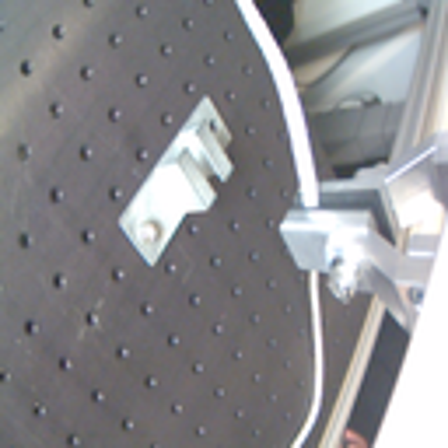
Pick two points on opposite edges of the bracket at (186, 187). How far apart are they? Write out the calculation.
True size ≈ 4.0 cm
Opposite edges: (155, 165), (212, 205)
Apparent size = √((212 - 155)² + (205 - 165)²) = 70 px
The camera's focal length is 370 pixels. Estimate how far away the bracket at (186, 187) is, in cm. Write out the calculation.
Distance from the camera = focal length · true size / apparent size = 370 · 4.0 / 70 = 21.1 cm
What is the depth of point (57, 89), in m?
0.187
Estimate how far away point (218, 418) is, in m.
0.255
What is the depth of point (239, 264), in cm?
26.7
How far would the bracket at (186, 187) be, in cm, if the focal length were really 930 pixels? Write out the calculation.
Distance from the camera = focal length · true size / apparent size = 930 · 4.0 / 70 = 53.1 cm
